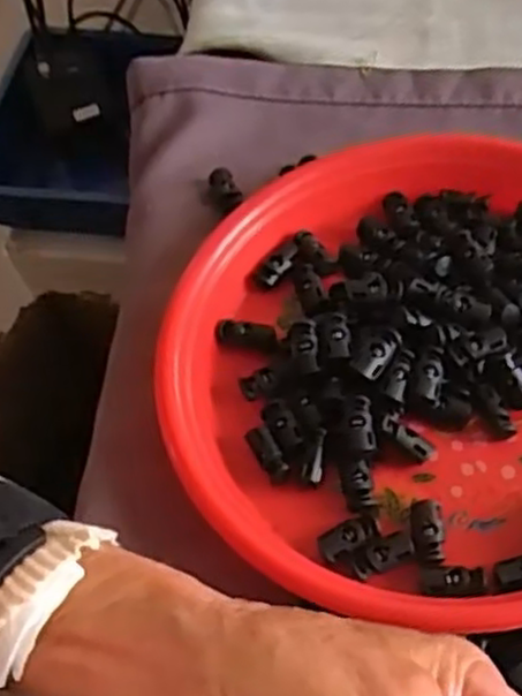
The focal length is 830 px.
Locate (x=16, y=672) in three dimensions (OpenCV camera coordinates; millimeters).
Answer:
(-70, 95, 243)

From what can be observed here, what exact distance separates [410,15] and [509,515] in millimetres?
343

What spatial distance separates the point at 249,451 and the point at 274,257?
0.106m

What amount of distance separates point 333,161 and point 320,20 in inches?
6.21

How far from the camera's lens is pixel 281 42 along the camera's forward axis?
0.552 metres

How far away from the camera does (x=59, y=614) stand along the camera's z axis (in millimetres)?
242

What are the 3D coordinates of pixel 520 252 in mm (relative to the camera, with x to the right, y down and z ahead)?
(130, -47, 412)

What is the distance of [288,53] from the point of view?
1.798 feet

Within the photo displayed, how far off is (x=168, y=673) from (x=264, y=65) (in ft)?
1.284

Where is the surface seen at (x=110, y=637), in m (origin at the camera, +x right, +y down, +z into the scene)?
(-0.042, 0.082, 0.233)

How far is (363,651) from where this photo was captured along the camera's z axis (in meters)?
0.204

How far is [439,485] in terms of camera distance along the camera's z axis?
0.360 metres

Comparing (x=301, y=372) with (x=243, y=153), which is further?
(x=243, y=153)

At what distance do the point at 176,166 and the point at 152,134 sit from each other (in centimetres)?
3.1

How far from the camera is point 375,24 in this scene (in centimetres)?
54.8

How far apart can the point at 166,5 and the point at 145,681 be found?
991 mm

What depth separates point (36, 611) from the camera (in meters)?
0.237

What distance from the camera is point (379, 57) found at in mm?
527

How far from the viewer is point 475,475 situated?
360mm
